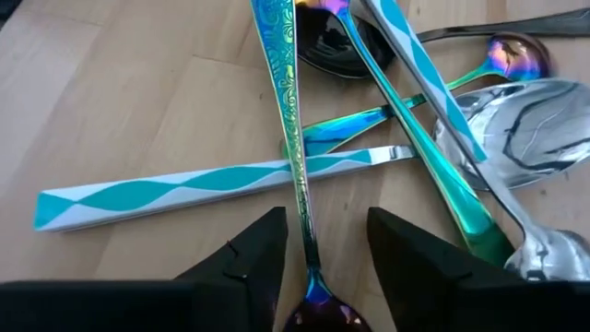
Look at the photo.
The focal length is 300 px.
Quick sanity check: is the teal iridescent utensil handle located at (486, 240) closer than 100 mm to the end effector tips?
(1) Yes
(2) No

1

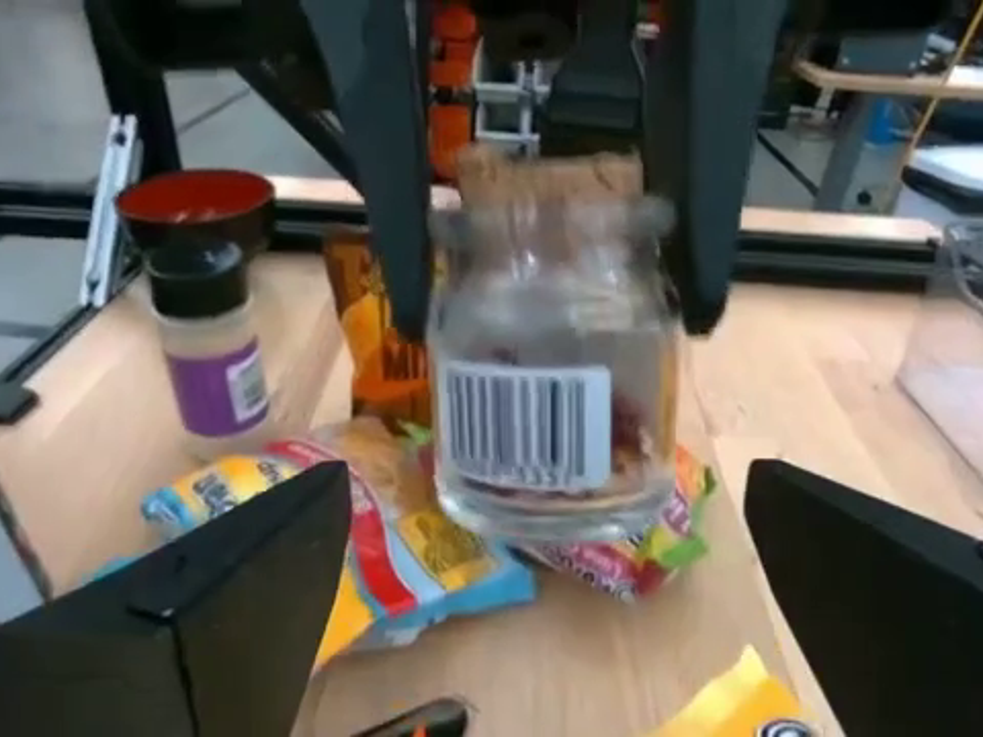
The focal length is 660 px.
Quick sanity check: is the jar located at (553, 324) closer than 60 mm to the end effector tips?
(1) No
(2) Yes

2

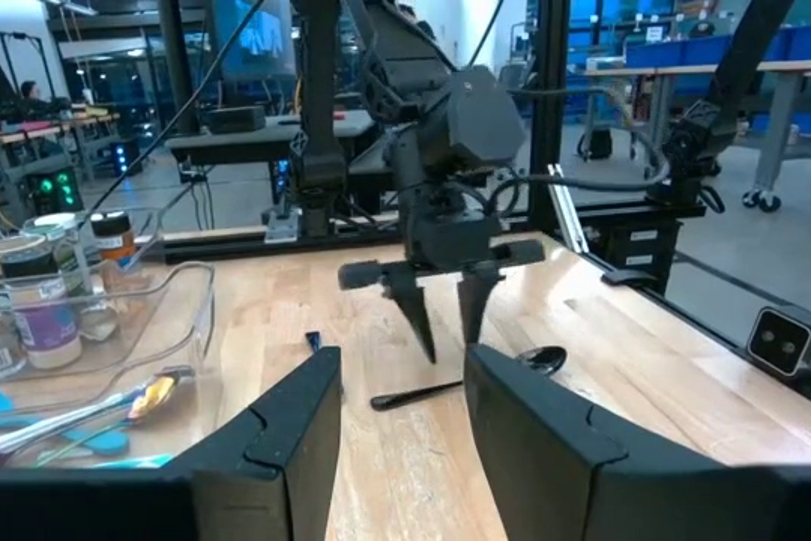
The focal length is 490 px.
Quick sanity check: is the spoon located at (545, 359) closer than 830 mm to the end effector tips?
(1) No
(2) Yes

2

